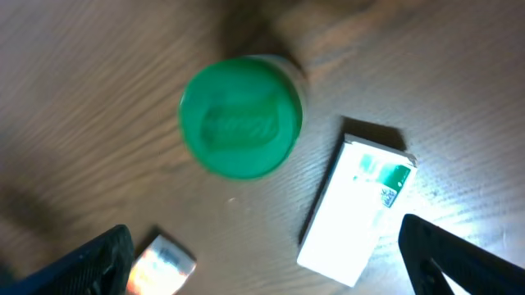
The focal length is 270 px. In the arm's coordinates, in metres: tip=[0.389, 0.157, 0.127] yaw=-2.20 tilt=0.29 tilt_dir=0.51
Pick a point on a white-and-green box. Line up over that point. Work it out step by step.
White-and-green box: pixel (353, 215)
Going straight down, the gripper lands at: (304, 140)
Gap right in the image: about 0.045 m
Gap up in the image: about -0.051 m
Image right, in the arm's axes = (cos(yaw), sin(yaw)) = (cos(-2.20), sin(-2.20)) = (-0.589, -0.808)
Image up, in the arm's axes = (-sin(yaw), cos(yaw)) = (0.808, -0.589)
Move = gap right * image right + gap up * image up = 0.045 * (-0.589, -0.808) + (-0.051) * (0.808, -0.589) = (-0.068, -0.006) m
Goal = tip + move = (0.389, 0.157) + (-0.068, -0.006) = (0.321, 0.151) m
Distance to move = sqrt((-0.068)^2 + (-0.006)^2) = 0.068 m
Lined up to begin with (within 0.02 m)? 0.068 >= 0.02, so no
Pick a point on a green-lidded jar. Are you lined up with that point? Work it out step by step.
Green-lidded jar: pixel (240, 116)
Going straight down, the gripper lands at: (304, 140)
Gap right in the image: about -0.024 m
Gap up in the image: about 0.036 m
Image right, in the arm's axes = (cos(yaw), sin(yaw)) = (cos(-2.20), sin(-2.20)) = (-0.589, -0.808)
Image up, in the arm's axes = (-sin(yaw), cos(yaw)) = (0.808, -0.589)
Move = gap right * image right + gap up * image up = -0.024 * (-0.589, -0.808) + 0.036 * (0.808, -0.589) = (0.043, -0.002) m
Goal = tip + move = (0.389, 0.157) + (0.043, -0.002) = (0.432, 0.155) m
Distance to move = sqrt(0.043^2 + (-0.002)^2) = 0.043 m
Lined up (within 0.02 m)? 0.043 >= 0.02, so no
